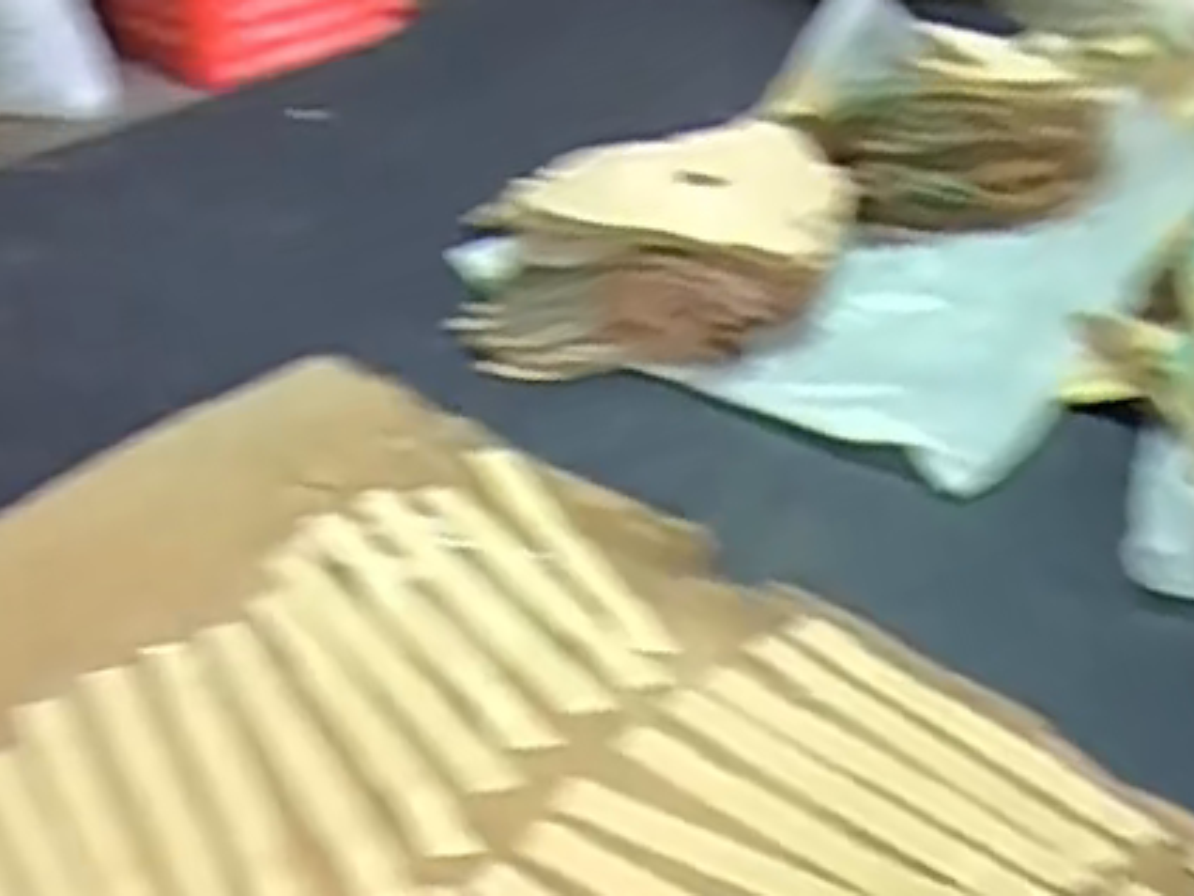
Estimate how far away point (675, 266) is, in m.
1.027
